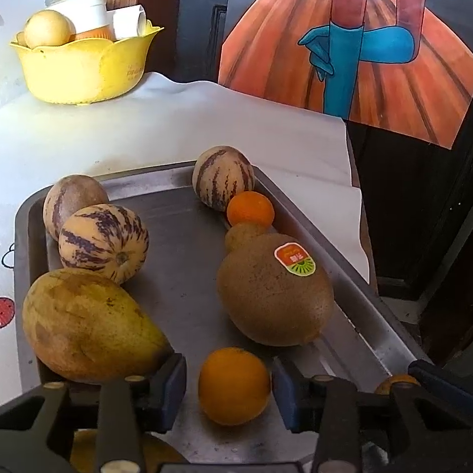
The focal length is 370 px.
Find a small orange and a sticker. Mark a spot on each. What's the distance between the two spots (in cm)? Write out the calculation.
Small orange: pixel (248, 205), depth ≈ 25.6 cm
Sticker: pixel (293, 255), depth ≈ 18.4 cm
Offset in the image plane ≈ 4.3 cm
Depth offset = 25.6 - 18.4 = 7.2 cm
Distance = √(offset in the image plane² + depth offset²) = √(4.3² + 7.2²) = 8.4 cm
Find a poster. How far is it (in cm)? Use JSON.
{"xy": [367, 26], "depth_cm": 60.7}
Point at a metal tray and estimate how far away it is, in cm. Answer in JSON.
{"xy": [362, 345], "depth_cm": 20.8}
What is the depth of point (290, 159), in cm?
37.8
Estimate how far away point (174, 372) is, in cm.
12.1
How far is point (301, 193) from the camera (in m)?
0.316
